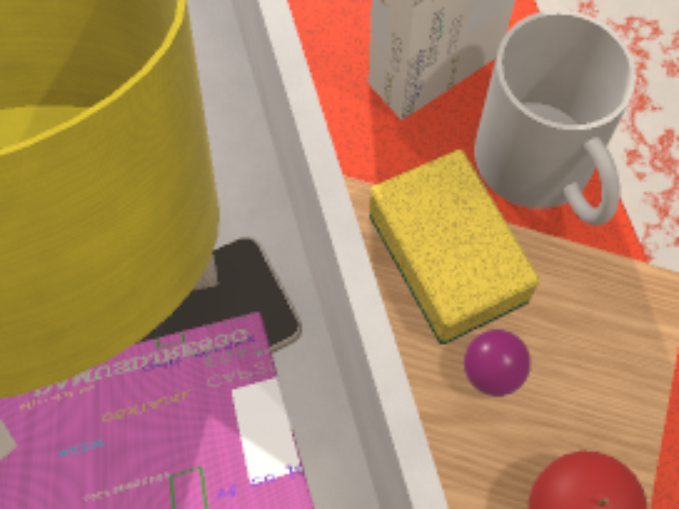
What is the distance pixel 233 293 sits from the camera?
549 mm

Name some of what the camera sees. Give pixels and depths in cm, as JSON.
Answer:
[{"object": "mug", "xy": [562, 88], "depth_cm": 58.4}, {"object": "sponge", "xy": [453, 245], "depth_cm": 53.1}]

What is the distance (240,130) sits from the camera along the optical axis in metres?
0.600

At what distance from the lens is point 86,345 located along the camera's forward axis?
0.389 metres

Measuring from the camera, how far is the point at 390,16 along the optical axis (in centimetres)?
53.0

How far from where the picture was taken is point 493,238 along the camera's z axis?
0.532m

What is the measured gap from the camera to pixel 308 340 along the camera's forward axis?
54.6cm

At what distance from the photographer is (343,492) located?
511mm
